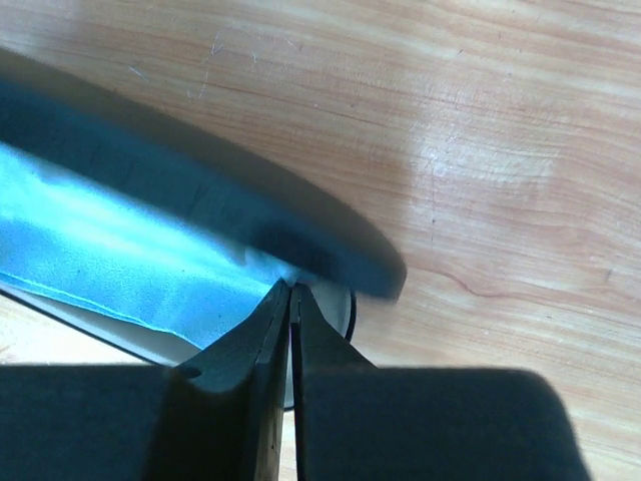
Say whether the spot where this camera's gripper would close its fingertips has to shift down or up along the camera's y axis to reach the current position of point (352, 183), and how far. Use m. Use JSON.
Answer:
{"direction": "up", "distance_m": 0.038}

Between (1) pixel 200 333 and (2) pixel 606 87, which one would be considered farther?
(1) pixel 200 333

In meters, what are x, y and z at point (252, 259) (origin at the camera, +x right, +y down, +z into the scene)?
(-0.024, 0.006, 0.149)

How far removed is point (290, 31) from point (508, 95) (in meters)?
0.070

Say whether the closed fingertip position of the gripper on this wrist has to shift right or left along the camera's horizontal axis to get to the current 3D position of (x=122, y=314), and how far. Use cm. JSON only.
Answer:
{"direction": "left", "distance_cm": 6.3}

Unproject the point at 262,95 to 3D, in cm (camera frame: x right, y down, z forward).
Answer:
(-1.9, -4.8, 14.1)

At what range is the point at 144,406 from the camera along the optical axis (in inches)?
1.24

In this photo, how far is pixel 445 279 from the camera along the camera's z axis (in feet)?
0.510

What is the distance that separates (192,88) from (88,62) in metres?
0.038

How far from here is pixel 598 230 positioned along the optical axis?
14.3cm

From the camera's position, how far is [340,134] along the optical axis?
14.2cm

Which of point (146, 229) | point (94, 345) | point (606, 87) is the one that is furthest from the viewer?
point (94, 345)

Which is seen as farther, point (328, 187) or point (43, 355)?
point (43, 355)

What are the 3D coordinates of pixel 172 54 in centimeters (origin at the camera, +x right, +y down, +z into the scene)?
(-4.9, -6.2, 14.0)

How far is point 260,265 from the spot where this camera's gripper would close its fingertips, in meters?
0.015

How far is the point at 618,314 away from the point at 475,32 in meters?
0.107

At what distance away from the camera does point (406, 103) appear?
0.448 feet

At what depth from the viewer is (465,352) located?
164 millimetres

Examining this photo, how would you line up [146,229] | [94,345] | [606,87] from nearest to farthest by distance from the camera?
[606,87] < [146,229] < [94,345]

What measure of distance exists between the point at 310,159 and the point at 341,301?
0.173 feet

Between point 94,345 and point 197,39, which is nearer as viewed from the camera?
point 197,39

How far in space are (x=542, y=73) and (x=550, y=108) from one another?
0.035ft

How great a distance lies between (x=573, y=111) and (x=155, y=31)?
13.4 centimetres

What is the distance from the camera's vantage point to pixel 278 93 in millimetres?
140

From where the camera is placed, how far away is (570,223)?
143 mm

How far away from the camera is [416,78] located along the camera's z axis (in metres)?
0.134

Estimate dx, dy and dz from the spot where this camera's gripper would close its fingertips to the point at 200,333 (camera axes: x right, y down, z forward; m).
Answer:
(-0.034, 0.015, 0.007)
